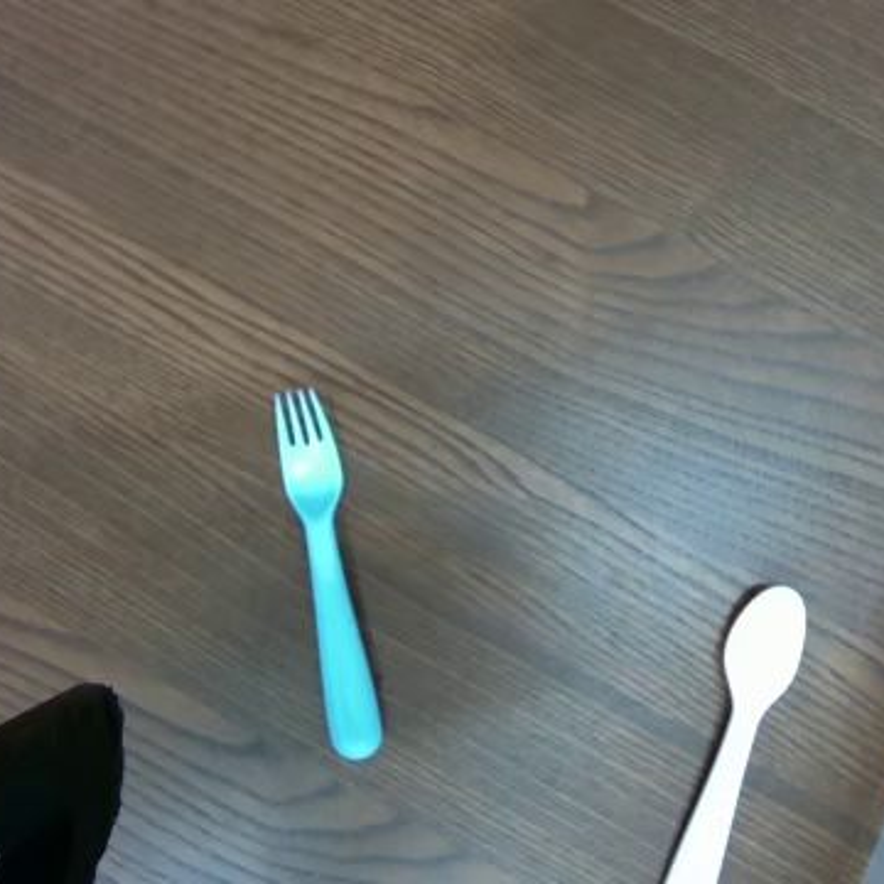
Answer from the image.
Compute the lateral displacement of the white spoon from the center of the fingertips. In centimetres, please. Round it. Spell it out.
Answer: right by eleven centimetres
In a straight line, how far is the blue fork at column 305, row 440 from the fingertips? In centimetres, please. Round it. Spell it out.
Answer: twenty-seven centimetres
I want to know how far the white spoon is from the camera. In centimetres, please. Round it. Spell it out.
Answer: thirty-five centimetres
